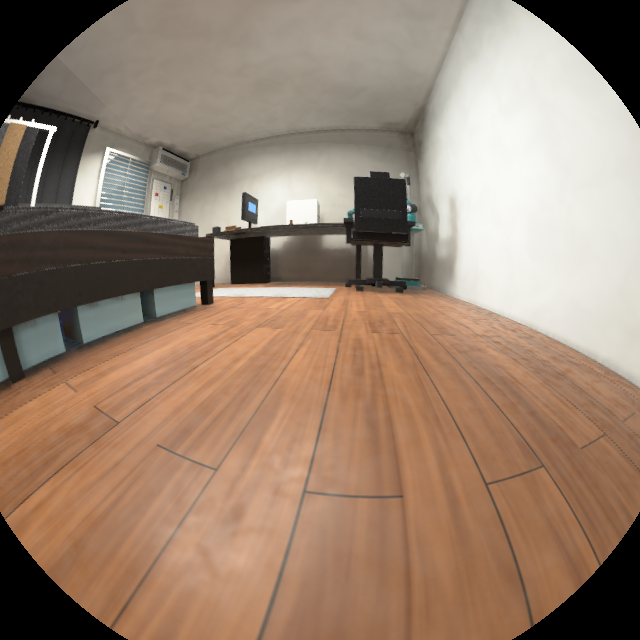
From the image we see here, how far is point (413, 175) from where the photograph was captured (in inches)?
112.34

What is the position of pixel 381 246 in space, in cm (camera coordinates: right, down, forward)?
(65.8, -78.7, 226.0)

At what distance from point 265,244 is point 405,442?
3219 millimetres

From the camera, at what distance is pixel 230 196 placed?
132.42 inches

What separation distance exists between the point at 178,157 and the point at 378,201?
3.933 metres

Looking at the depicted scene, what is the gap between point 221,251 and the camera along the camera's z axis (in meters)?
3.627

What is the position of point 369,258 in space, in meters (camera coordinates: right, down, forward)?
(0.758, -0.941, 3.300)

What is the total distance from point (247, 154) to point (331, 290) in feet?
10.366

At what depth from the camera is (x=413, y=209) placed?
228.7 cm

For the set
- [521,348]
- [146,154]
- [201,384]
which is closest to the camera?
[201,384]

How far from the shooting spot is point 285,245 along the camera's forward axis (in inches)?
135.61

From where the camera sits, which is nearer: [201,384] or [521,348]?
[201,384]

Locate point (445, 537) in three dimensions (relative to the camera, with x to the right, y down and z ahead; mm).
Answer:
(131, 228, 128)

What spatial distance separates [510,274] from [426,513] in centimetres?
153.1

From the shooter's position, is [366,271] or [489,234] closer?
[489,234]

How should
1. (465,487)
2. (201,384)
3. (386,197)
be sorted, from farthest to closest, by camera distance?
(386,197) > (201,384) > (465,487)

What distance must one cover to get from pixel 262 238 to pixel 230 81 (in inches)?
92.39

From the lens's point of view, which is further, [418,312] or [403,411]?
[418,312]

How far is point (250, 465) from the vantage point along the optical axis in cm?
25.0

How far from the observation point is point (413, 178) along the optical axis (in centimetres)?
286.7

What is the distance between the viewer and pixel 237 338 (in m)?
0.778

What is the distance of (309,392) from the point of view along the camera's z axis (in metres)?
0.446

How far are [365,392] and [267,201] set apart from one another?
3687 mm
